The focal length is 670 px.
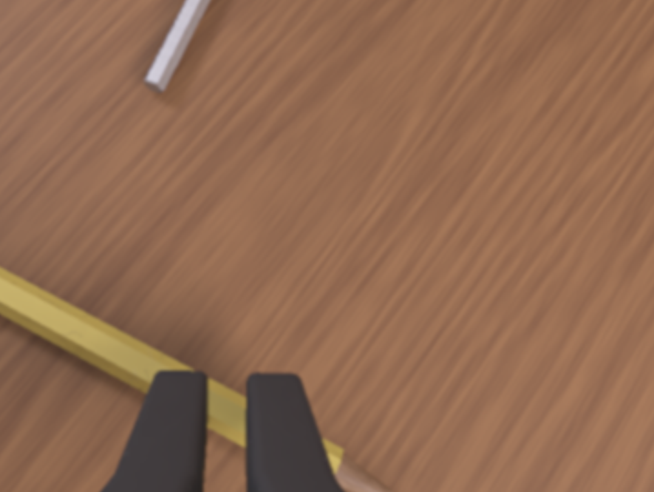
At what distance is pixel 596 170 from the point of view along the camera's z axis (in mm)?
148

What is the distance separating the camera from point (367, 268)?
0.138m

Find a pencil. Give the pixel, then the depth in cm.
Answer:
[124, 356], 12.1 cm

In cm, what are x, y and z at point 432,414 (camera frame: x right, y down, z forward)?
(1.9, 3.0, 13.1)

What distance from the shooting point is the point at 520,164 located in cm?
14.7

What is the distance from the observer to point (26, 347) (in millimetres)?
126

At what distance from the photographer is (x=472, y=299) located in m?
0.138

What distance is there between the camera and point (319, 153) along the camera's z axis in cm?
14.4

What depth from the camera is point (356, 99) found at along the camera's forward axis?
0.487ft

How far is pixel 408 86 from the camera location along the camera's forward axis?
150 mm

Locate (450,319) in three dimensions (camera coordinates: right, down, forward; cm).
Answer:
(2.3, 1.4, 13.6)
